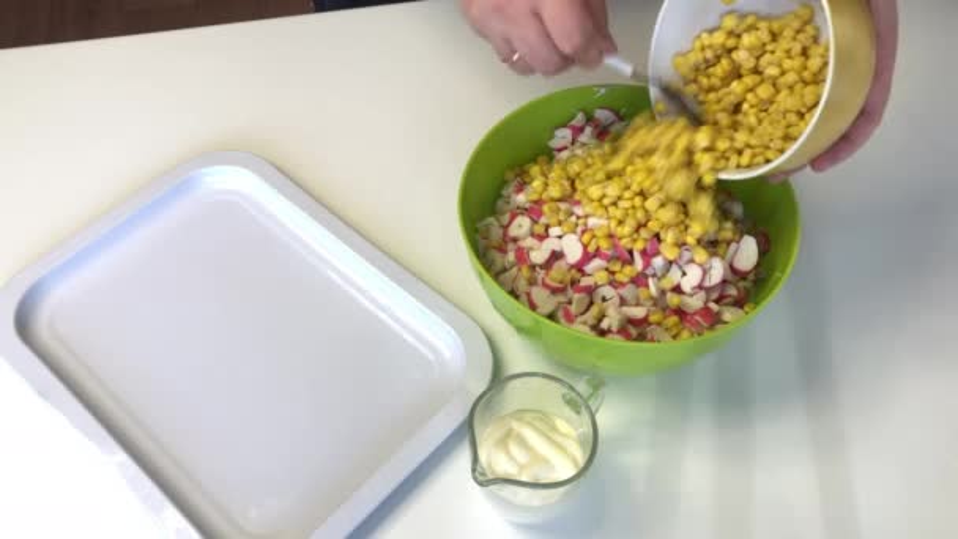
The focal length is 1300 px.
Q: So how far away from us is the glass measuring cup in this picture?
a) 96 centimetres b) 20 centimetres c) 57 centimetres d) 34 centimetres
A: a)
Q: The bowl rim seen at [593, 336] width?
a) 46 centimetres b) 23 centimetres
A: b)
Q: For a two-finger grasp, how wide is the glass measuring cup?
a) 9 centimetres b) 20 centimetres
A: a)
Q: I want to know how far the bowl rim seen at [593, 336] is from the camera.
a) 92 centimetres b) 147 centimetres
A: a)
